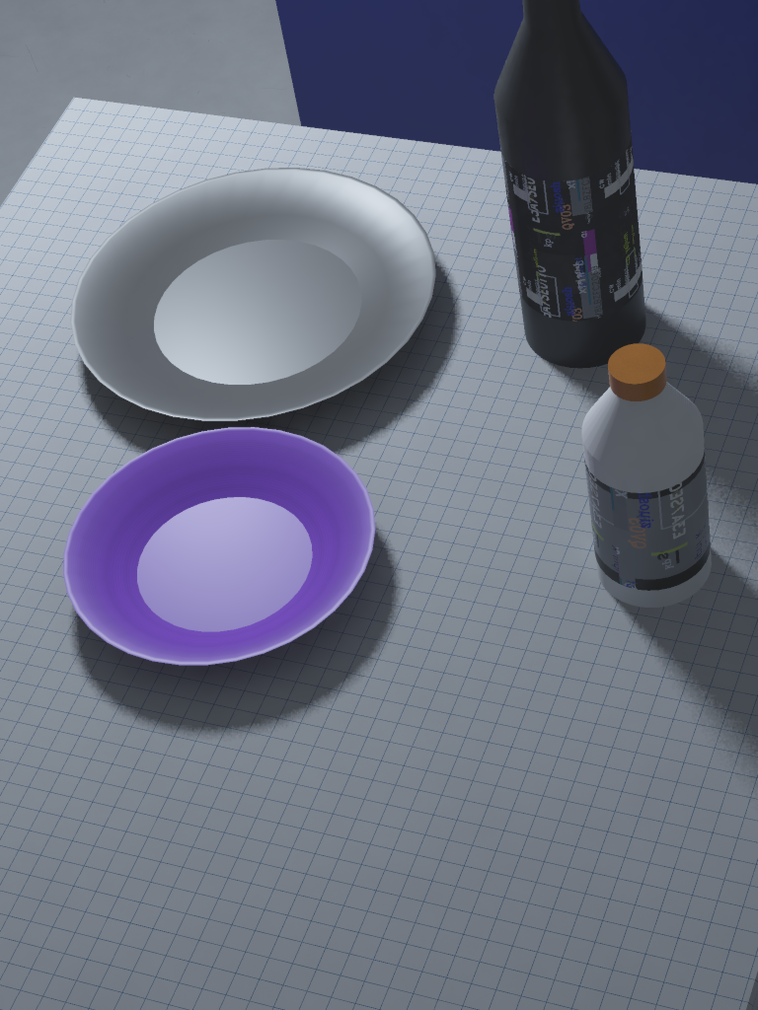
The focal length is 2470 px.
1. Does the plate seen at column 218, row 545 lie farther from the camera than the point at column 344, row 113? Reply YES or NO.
NO
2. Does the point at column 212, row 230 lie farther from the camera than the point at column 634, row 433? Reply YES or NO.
YES
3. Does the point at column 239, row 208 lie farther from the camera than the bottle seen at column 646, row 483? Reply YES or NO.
YES
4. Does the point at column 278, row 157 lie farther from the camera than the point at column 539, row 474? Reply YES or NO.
YES
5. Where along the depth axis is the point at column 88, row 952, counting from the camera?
128 cm
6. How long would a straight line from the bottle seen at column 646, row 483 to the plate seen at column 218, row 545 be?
28 cm
